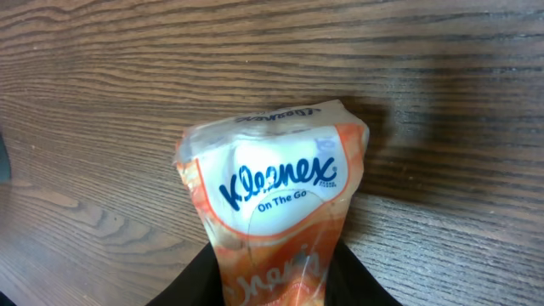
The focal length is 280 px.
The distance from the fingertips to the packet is 0.040 metres.
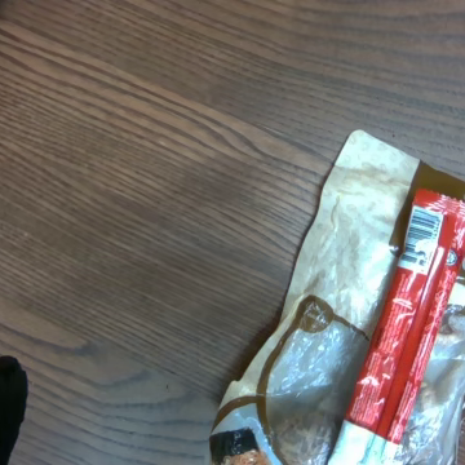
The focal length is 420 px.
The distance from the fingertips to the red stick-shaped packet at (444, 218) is 0.161 metres.
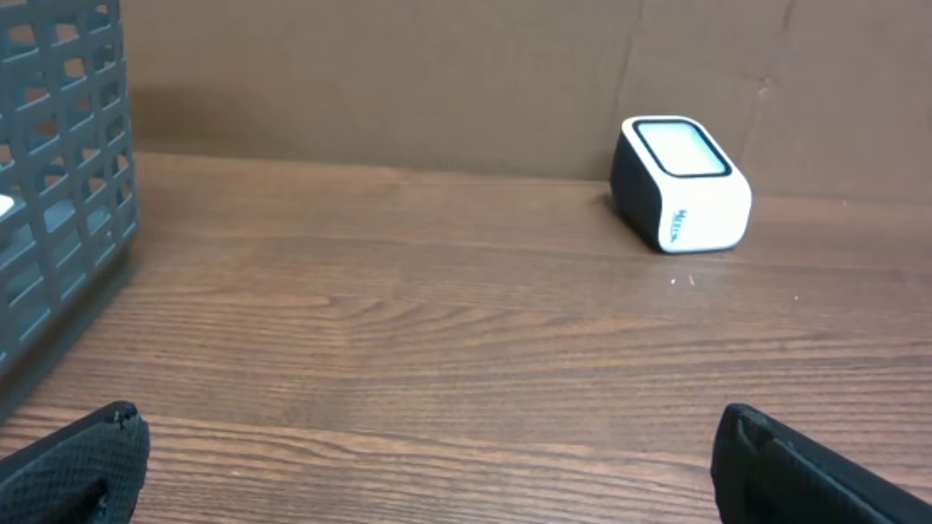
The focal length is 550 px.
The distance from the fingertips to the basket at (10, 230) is 0.275 metres.
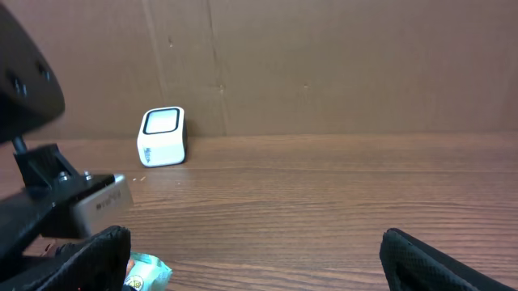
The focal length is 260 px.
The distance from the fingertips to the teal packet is 0.126 metres.
